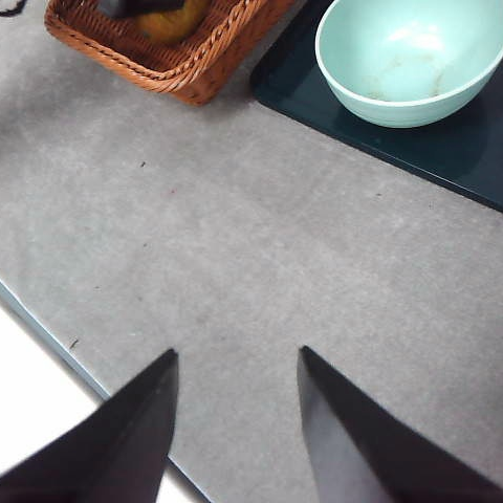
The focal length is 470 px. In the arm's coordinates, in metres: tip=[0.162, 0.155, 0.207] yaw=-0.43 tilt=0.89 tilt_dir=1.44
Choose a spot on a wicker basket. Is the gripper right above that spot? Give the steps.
Wicker basket: pixel (191, 70)
Spot straight below the gripper: (340, 435)
Error right in the picture ≈ -0.076 m
Error up in the picture ≈ 0.243 m
Picture right, in the arm's axes = (cos(yaw), sin(yaw)) = (cos(-0.43), sin(-0.43)) = (0.909, -0.417)
Picture up, in the arm's axes = (-sin(yaw), cos(yaw)) = (0.417, 0.909)
Move = error right · picture right + error up · picture up = -0.076 · (0.909, -0.417) + 0.243 · (0.417, 0.909) = (0.032, 0.253) m
New position = tip + move = (0.162, 0.155) + (0.032, 0.253) = (0.194, 0.408) m
Distance to move = √(0.032² + 0.253²) = 0.255 m
Lined up (within 0.02 m)? 0.255 ≥ 0.02, so no
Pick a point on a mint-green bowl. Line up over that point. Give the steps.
Mint-green bowl: pixel (402, 62)
Spot straight below the gripper: (340, 435)
Error right in the picture ≈ 0.071 m
Error up in the picture ≈ 0.259 m
Picture right, in the arm's axes = (cos(yaw), sin(yaw)) = (cos(-0.43), sin(-0.43)) = (0.909, -0.417)
Picture up, in the arm's axes = (-sin(yaw), cos(yaw)) = (0.417, 0.909)
Move = error right · picture right + error up · picture up = 0.071 · (0.909, -0.417) + 0.259 · (0.417, 0.909) = (0.173, 0.206) m
New position = tip + move = (0.162, 0.155) + (0.173, 0.206) = (0.335, 0.361) m
Distance to move = √(0.173² + 0.206²) = 0.269 m
Lined up to begin with (within 0.02 m)? 0.269 ≥ 0.02, so no
